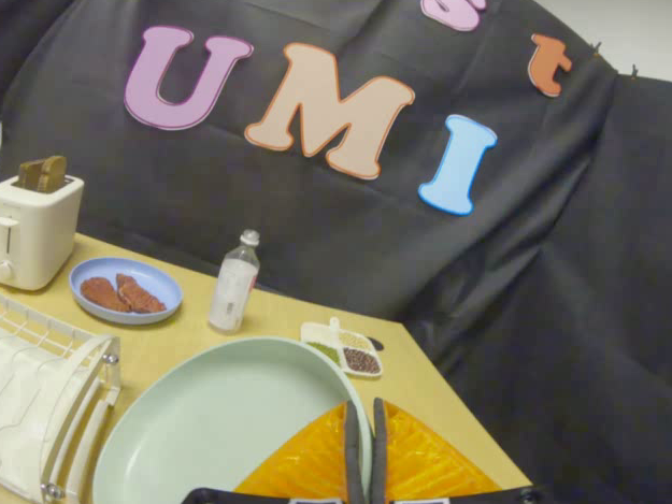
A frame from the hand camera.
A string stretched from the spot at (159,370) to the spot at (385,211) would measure 68 centimetres.
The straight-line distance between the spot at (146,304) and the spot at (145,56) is 72 centimetres.
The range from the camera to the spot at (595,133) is 96 centimetres.
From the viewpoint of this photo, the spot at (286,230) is 87 centimetres away.
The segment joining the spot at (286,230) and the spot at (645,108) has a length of 141 centimetres.
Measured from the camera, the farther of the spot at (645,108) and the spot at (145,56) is the spot at (645,108).
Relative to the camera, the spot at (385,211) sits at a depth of 90 centimetres.
